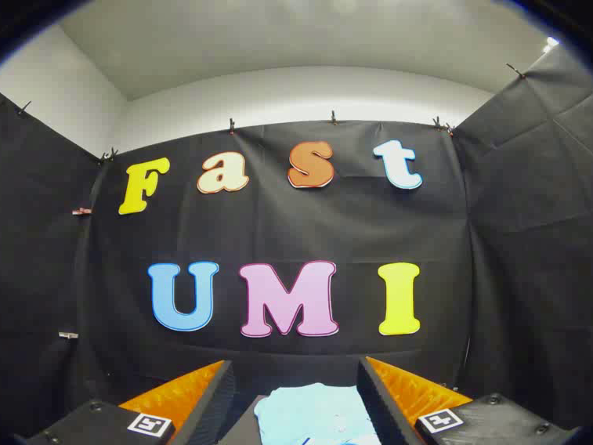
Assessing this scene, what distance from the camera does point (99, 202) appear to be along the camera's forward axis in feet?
3.658

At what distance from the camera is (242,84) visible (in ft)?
5.323

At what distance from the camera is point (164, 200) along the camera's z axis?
3.498ft

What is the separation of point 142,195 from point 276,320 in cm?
92.2

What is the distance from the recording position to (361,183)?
3.317 feet

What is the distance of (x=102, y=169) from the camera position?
3.998 feet

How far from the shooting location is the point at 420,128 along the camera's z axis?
112.0 cm

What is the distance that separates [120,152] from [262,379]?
1800mm

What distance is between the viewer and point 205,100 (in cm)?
157.7

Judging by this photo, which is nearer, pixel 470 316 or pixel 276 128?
pixel 470 316

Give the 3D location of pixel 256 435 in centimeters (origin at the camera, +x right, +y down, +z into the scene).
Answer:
(-7.2, 41.8, 28.8)

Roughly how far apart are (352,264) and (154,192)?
96.5 centimetres

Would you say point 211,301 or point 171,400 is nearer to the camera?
point 171,400

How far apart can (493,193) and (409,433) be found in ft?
3.501

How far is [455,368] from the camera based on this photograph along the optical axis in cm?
68.6

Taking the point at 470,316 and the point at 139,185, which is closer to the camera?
the point at 470,316

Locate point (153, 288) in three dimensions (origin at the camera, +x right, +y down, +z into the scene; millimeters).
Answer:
(-596, 294, 910)

